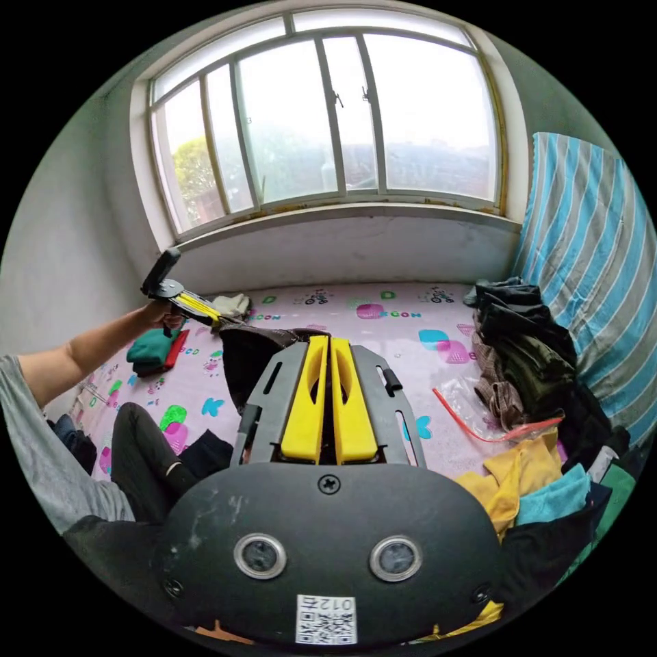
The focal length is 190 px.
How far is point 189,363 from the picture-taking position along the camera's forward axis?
0.838m

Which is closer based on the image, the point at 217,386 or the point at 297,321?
the point at 217,386

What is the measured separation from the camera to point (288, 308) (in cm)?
106.9

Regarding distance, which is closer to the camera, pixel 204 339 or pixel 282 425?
pixel 282 425

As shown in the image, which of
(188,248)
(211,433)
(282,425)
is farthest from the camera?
(188,248)

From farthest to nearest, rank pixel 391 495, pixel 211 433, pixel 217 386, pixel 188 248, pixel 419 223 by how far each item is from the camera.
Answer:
pixel 188 248 > pixel 419 223 > pixel 217 386 > pixel 211 433 > pixel 391 495

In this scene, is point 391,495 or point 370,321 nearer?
point 391,495

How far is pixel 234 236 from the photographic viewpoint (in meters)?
1.050

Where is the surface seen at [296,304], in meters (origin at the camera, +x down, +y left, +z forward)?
(-0.177, 0.183, 1.096)

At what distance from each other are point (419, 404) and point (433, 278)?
86.9 centimetres

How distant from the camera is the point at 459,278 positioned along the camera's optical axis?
1045 millimetres

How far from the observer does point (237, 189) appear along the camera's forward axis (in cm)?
102.6

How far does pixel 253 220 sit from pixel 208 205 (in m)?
0.570

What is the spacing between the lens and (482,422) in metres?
0.459

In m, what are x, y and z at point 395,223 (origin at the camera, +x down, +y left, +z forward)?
(-0.601, -0.363, 0.904)

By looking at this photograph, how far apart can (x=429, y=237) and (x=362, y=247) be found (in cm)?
39.5

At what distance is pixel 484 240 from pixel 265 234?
4.362ft

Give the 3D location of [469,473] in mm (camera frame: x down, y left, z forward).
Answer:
(381, -388, 357)

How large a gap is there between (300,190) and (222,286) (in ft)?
2.984

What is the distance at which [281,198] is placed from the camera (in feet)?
3.551

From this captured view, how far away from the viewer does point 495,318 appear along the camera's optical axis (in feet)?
1.681

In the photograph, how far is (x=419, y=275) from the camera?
3.583ft

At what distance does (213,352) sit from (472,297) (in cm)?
141.7
